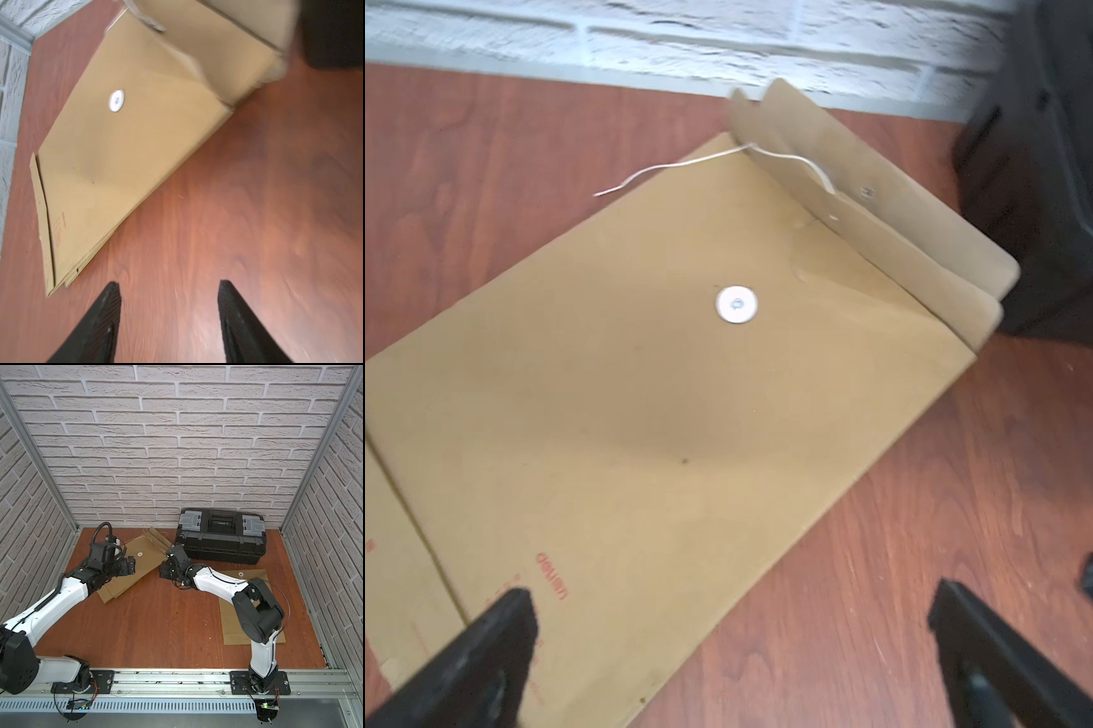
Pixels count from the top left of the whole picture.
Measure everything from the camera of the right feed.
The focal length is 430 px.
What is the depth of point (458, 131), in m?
0.341
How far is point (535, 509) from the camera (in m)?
0.242
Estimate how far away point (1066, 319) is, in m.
0.286
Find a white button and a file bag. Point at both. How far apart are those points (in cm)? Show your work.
White button: pixel (735, 305), depth ≈ 28.8 cm
File bag: pixel (632, 426), depth ≈ 25.9 cm
Gap across the image ≈ 9.4 cm
Depth gap = 28.8 - 25.9 = 2.9 cm
Distance = √(gap across the image² + depth gap²) = √(9.4² + 2.9²) = 9.8 cm
